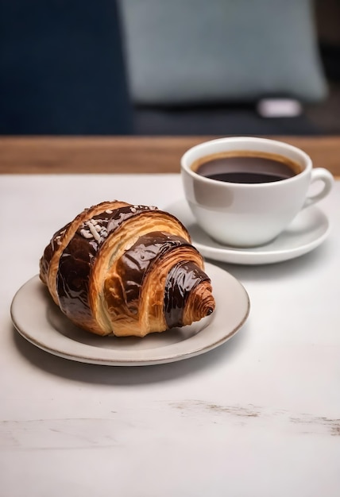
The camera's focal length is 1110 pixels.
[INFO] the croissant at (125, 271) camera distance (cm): 75.8
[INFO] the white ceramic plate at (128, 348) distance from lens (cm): 76.4
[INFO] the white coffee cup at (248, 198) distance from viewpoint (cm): 88.0
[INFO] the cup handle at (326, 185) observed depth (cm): 94.5
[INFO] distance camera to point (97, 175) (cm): 109.1
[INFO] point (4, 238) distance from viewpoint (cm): 95.0
